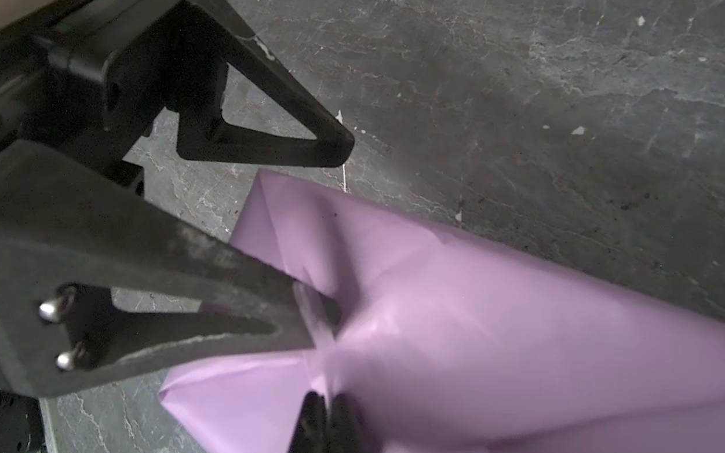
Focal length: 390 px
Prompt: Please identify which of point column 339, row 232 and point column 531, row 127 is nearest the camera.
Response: Point column 339, row 232.

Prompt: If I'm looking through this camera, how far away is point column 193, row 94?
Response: 0.146 metres.

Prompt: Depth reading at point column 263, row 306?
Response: 0.093 metres.

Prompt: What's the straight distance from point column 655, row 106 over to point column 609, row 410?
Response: 0.187 metres.

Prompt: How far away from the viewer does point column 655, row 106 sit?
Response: 0.212 metres.

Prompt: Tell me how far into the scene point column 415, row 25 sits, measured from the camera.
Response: 0.280 metres.

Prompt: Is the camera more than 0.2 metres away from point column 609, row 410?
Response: Nope.

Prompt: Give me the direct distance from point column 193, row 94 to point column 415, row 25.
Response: 0.192 metres.

